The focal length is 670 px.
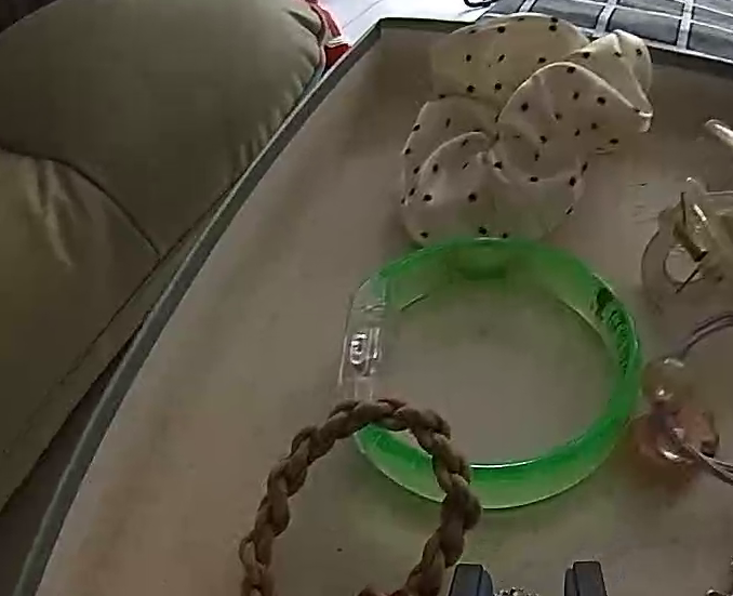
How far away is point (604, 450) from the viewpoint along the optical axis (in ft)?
0.46

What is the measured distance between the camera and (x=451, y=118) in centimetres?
20.9

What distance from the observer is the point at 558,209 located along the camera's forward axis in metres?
0.19

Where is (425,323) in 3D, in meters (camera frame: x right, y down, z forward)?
(0.016, 0.007, 0.179)

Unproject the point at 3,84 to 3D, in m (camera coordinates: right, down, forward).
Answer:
(-0.358, -0.214, 0.555)

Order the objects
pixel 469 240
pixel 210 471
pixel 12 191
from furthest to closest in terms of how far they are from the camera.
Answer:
pixel 12 191 → pixel 469 240 → pixel 210 471

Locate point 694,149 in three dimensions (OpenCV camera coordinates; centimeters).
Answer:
(11.9, -6.0, 22.6)

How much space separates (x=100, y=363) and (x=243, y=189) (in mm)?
299

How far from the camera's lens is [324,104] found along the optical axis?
22.7 cm

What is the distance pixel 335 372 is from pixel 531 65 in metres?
0.11

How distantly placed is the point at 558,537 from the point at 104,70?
48.5 cm

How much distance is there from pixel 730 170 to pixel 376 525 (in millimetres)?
150

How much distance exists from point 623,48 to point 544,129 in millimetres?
42

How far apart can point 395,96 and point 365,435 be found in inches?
6.10

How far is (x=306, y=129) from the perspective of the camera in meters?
0.22

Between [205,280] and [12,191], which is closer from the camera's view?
[205,280]

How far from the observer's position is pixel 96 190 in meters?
0.42

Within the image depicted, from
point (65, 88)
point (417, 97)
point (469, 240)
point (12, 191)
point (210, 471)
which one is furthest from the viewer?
point (65, 88)

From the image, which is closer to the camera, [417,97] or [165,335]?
[165,335]

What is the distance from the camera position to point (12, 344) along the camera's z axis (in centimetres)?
38.2

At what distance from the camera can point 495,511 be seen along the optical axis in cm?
14.0

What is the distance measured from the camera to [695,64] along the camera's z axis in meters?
0.23

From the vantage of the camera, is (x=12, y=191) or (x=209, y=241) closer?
(x=209, y=241)
